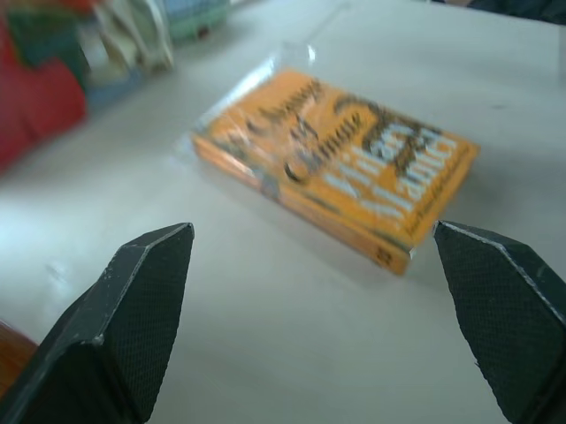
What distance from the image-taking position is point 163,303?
0.077 m

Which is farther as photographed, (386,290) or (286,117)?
(286,117)

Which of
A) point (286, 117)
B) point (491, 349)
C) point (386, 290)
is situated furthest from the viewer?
point (286, 117)

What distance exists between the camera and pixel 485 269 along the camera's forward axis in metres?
0.078

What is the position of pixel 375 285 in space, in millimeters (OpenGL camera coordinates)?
(62, -48, -232)

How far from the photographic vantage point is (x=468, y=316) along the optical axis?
0.279 ft

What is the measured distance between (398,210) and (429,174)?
47 millimetres

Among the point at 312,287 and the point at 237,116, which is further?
the point at 237,116

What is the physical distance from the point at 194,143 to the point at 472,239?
27.3 cm

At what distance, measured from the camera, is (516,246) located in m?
0.074

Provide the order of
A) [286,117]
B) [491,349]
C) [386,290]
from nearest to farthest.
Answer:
[491,349], [386,290], [286,117]

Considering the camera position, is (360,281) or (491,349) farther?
(360,281)

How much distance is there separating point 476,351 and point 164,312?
0.240 ft

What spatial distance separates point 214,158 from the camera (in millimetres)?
306

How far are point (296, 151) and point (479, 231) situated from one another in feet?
0.705

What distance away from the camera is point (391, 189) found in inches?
10.16

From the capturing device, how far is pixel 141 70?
1.249 feet

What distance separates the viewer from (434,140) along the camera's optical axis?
292 mm

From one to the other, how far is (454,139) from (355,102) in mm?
96

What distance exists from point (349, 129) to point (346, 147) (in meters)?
0.025

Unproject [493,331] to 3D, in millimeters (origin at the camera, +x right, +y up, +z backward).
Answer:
(46, -26, -75)

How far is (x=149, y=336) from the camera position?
70 mm

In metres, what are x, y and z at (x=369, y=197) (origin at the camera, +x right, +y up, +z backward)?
(0.063, 0.012, -0.255)
